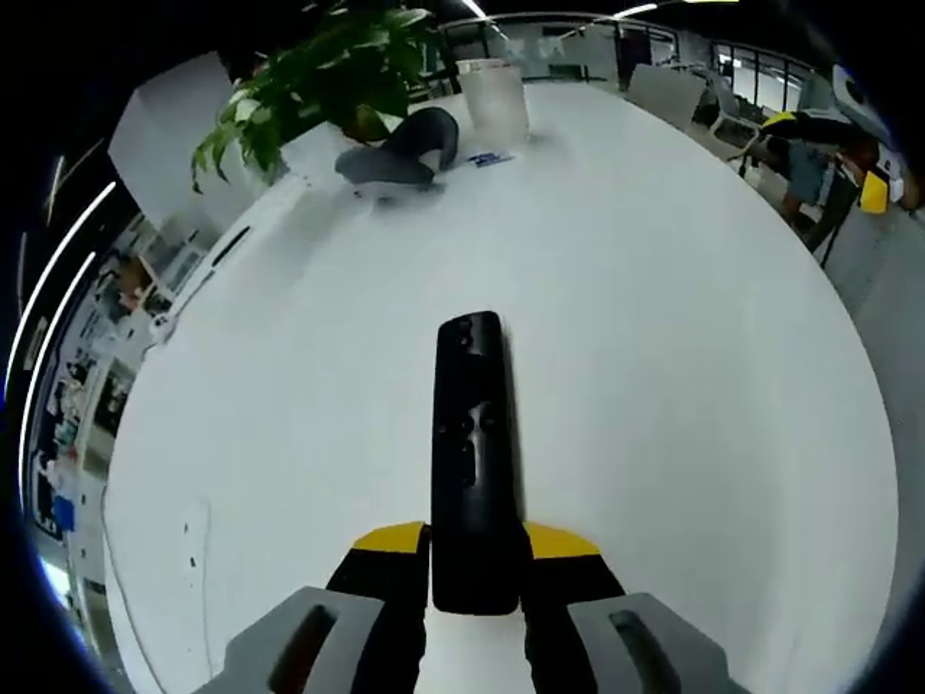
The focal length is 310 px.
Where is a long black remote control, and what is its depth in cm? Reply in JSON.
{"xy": [477, 531], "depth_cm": 10.4}
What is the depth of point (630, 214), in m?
0.22
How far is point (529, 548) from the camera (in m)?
0.08
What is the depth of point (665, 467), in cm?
12.5
